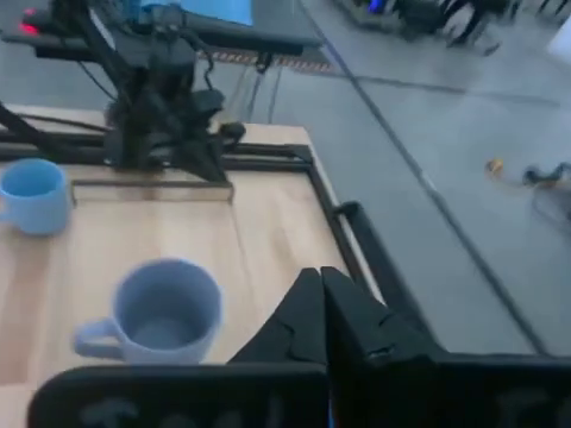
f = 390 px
[request] How far does pixel (92, 164) lie from the point of view of this shot?
[reply] approx. 719 mm
[request] From where this photo was taken, how far away is pixel (282, 70)?
[reply] approx. 3384 mm
[request] Depth-wise, how much farther is pixel (75, 207) than pixel (380, 310)?
[reply] approx. 389 mm
[request] what's the real distance pixel (75, 207) to pixel (174, 57)
[reply] approx. 252 mm
[request] Distance from pixel (349, 376) to pixel (137, 184)?
[reply] approx. 495 mm
[request] Please tell me the depth of pixel (174, 57) as seen from the camera.
[reply] approx. 549 mm
[request] What's the depth of pixel (349, 376) in this frame?
[reply] approx. 74 mm
